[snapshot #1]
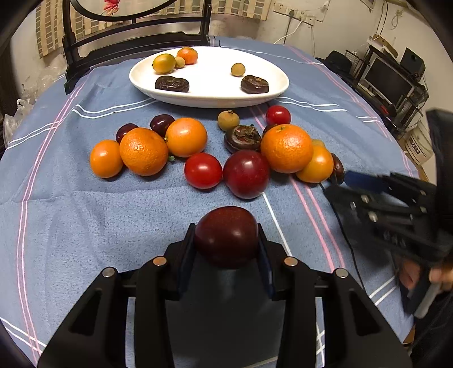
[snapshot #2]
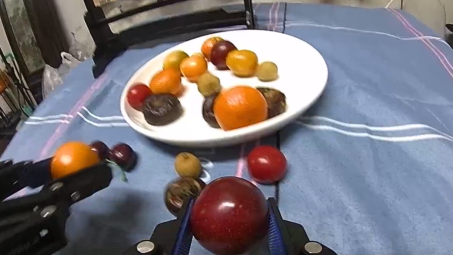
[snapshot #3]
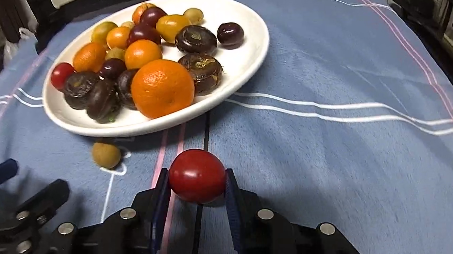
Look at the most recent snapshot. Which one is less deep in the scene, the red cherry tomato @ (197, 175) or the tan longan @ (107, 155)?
the red cherry tomato
